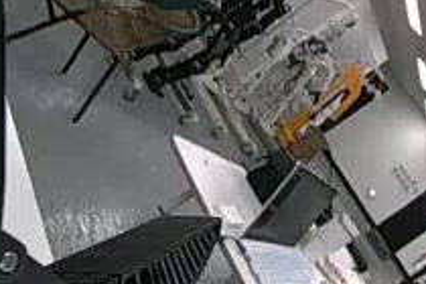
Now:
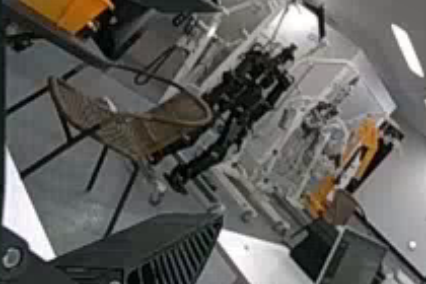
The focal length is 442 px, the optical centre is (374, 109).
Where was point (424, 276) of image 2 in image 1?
[377, 224]
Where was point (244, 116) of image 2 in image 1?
[233, 34]
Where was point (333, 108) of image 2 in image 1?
[324, 45]
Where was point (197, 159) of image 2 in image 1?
[179, 65]
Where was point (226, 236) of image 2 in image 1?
[187, 147]
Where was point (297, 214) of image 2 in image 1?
[266, 139]
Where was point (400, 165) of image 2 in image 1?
[377, 116]
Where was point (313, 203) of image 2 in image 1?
[285, 133]
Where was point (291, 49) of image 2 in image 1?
out of view
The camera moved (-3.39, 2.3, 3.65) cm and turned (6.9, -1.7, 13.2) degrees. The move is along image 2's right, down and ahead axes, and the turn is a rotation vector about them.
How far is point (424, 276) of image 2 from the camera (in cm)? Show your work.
Same point in image 1: (377, 224)
Lens distortion: small
With the camera's turn undone = (377, 224) rotated by (-6.9, 1.7, -13.2) degrees = (424, 277)
Parallax in y = 277 − 276 = 1 px, too small to triangulate
Depth by eye ≈ 731.2 cm
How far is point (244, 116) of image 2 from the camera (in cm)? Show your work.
Same point in image 1: (233, 34)
Lens distortion: small
With the camera's turn undone = (233, 34) rotated by (-6.9, 1.7, -13.2) degrees = (241, 120)
Parallax in y = 120 − 116 = 4 px, too small to triangulate
Depth by eye ≈ 333.0 cm
